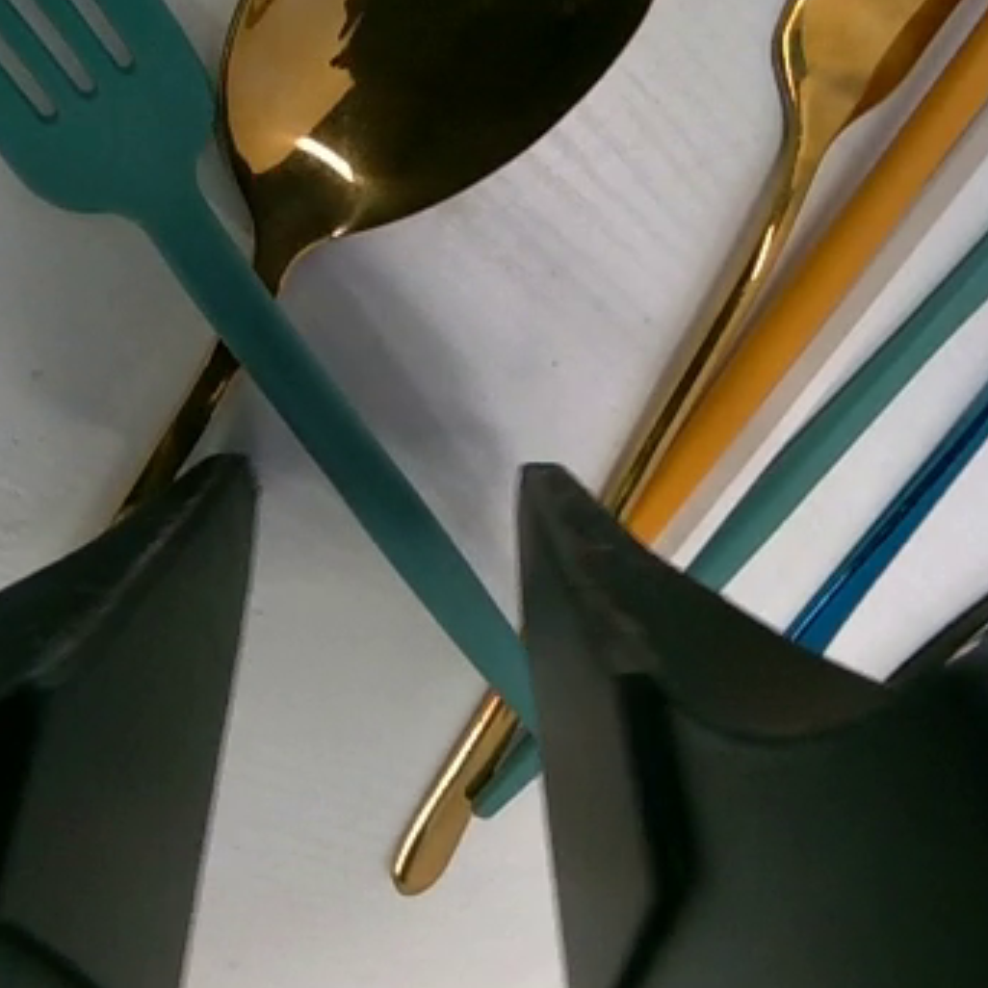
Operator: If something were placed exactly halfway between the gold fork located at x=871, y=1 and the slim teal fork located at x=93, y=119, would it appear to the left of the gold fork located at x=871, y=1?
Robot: yes
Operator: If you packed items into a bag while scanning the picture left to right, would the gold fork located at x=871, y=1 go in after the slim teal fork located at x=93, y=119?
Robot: yes
